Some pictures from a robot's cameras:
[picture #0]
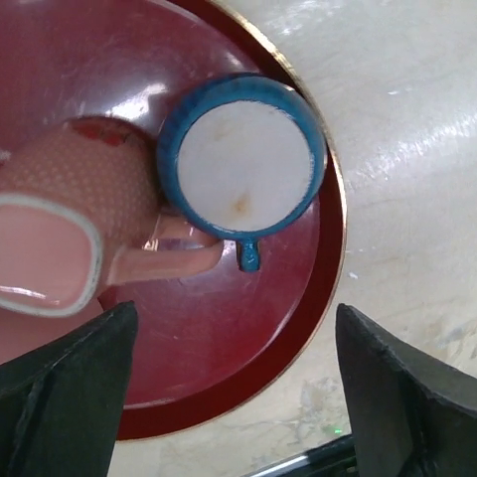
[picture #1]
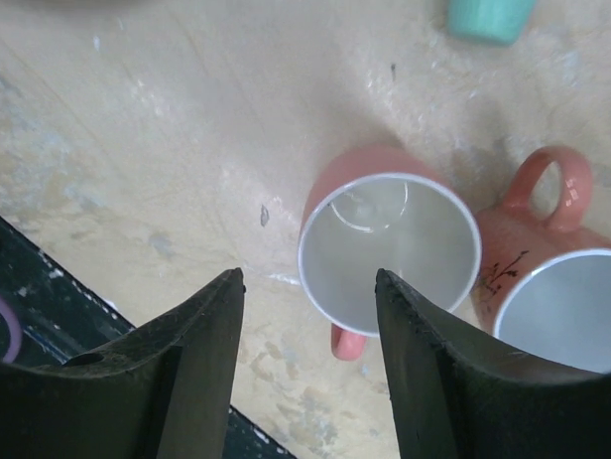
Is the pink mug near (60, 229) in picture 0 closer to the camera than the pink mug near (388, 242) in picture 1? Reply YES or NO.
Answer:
YES
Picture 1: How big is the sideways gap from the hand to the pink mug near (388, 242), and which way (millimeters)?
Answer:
55 mm right
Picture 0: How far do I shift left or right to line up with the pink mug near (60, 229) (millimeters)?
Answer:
66 mm left
